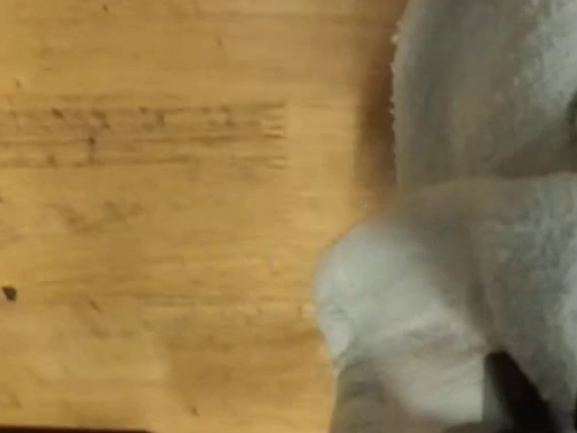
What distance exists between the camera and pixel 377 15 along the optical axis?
0.721 ft

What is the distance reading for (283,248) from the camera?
0.270 metres

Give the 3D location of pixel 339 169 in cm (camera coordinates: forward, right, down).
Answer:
(24.9, 1.5, -1.3)

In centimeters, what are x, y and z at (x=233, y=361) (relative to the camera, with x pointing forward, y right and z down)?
(30.4, -1.9, 5.2)

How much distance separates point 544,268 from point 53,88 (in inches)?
6.09

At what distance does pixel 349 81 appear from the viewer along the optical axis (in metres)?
0.231

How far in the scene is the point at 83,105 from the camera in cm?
25.0

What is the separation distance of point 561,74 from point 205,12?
0.094 metres

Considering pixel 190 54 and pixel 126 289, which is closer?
pixel 190 54

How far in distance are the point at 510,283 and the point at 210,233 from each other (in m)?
0.136

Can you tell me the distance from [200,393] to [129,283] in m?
0.056

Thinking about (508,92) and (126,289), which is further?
(126,289)

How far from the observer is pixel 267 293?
0.282 meters

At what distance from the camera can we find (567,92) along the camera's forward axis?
0.183 m

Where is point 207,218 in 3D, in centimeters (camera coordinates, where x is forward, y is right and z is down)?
(26.7, -2.4, 0.1)

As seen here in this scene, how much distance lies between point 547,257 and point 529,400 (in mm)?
26

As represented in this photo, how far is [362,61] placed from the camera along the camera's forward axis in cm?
22.8

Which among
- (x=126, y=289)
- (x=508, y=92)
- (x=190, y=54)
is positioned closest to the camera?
(x=508, y=92)

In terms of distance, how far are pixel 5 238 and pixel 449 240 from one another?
170 millimetres

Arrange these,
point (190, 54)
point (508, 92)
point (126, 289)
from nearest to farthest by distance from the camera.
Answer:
point (508, 92), point (190, 54), point (126, 289)

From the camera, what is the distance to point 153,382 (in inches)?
12.52

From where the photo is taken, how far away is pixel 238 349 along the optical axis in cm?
30.0
